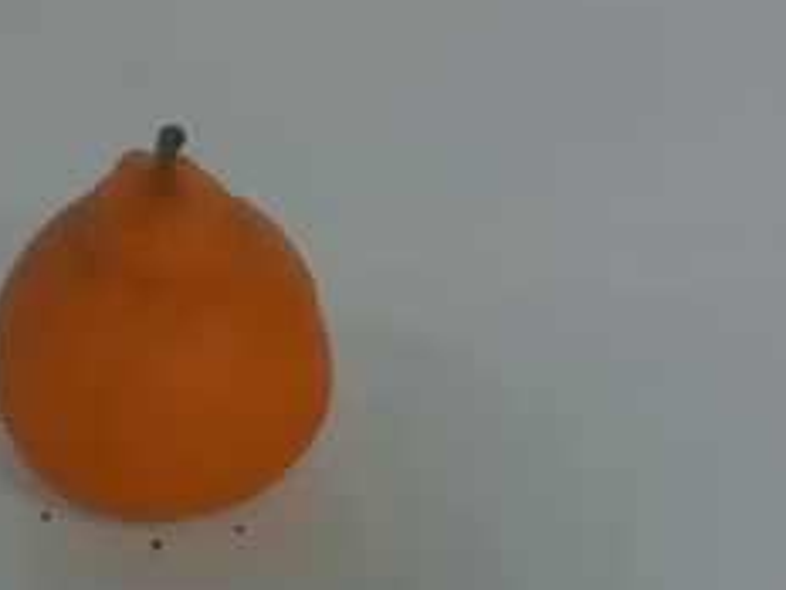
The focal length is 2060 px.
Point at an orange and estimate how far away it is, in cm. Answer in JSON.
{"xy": [160, 357], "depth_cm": 44.3}
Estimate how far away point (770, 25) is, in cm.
61.9
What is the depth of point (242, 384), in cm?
45.1
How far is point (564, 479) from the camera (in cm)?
49.2
